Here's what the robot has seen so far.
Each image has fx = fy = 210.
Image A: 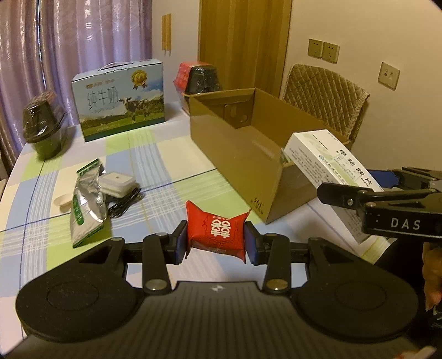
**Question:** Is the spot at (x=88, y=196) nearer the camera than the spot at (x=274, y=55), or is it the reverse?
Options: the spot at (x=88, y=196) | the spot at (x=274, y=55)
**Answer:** the spot at (x=88, y=196)

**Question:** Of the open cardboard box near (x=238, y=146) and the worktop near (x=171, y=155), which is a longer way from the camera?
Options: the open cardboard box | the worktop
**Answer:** the worktop

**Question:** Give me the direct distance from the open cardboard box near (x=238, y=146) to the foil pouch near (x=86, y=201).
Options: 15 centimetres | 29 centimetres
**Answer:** 29 centimetres

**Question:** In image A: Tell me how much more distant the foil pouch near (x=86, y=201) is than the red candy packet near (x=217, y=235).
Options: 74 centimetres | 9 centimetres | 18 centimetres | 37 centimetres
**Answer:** 18 centimetres

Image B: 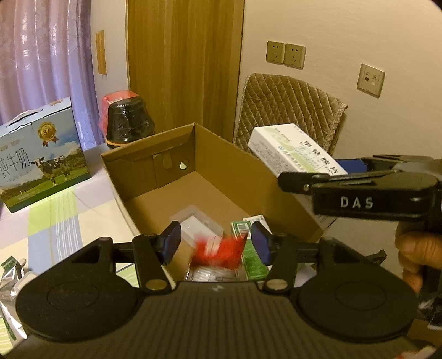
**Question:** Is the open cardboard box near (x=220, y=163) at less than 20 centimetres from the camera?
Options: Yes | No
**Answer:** No

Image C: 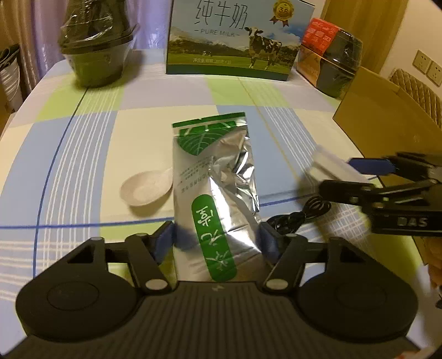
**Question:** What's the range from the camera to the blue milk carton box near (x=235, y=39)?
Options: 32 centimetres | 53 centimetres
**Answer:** 32 centimetres

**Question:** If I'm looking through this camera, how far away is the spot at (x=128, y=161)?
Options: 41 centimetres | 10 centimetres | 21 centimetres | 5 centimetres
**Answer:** 21 centimetres

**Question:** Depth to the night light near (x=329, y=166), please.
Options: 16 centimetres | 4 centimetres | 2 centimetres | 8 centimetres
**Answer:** 16 centimetres

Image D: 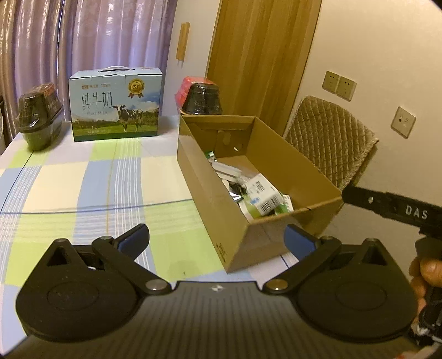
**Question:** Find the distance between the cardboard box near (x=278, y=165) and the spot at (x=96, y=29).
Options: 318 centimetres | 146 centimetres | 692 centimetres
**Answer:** 146 centimetres

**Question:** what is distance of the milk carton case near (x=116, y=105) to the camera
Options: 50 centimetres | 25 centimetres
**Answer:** 50 centimetres

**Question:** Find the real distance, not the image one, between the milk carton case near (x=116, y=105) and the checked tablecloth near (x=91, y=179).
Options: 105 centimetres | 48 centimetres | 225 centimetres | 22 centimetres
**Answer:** 22 centimetres

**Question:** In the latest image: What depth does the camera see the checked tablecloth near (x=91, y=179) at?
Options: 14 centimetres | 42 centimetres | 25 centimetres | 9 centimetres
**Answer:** 42 centimetres

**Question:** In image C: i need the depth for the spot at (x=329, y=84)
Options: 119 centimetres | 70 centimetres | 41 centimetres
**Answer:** 41 centimetres

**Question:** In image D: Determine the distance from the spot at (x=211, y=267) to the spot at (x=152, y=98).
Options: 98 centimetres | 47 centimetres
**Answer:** 47 centimetres

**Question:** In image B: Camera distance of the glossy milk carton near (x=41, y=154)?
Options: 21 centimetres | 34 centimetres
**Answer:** 34 centimetres

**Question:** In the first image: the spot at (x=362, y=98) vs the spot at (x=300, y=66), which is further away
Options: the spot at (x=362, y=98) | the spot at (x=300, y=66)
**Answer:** the spot at (x=300, y=66)

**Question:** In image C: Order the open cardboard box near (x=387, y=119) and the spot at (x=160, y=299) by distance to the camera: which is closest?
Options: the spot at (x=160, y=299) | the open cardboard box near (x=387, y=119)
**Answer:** the spot at (x=160, y=299)

